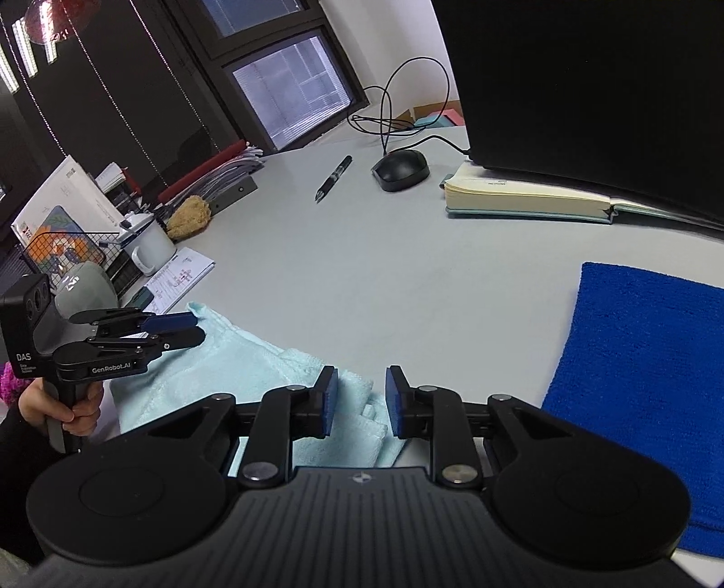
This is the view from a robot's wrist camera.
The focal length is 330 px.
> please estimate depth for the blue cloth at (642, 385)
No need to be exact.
around 0.10m
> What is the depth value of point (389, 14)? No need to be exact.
around 1.29m
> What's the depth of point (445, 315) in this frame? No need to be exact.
around 0.21m
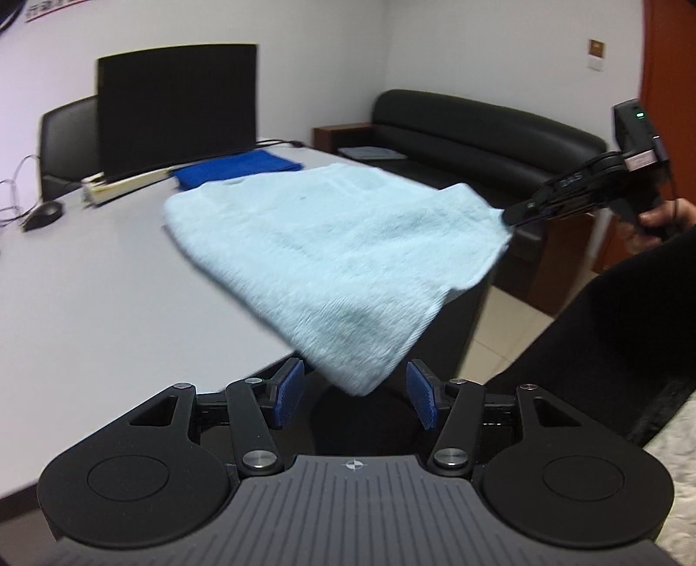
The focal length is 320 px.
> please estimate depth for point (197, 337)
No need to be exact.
around 0.19m
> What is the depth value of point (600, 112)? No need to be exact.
around 1.29m
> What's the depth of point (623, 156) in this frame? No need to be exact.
around 0.19m
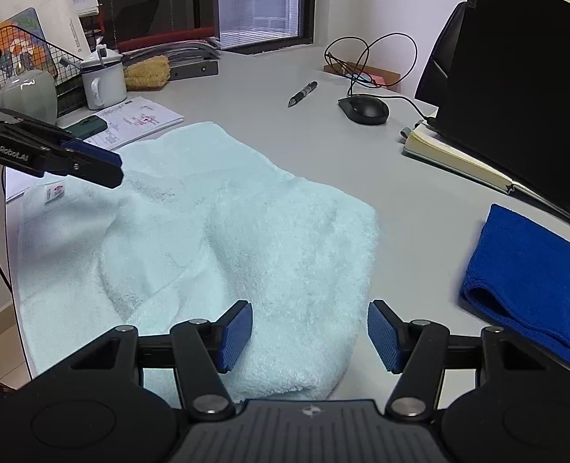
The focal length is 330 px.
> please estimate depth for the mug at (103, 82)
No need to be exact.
around 0.55m
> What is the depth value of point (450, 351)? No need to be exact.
around 0.08m
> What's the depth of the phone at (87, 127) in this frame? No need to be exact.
around 0.47m
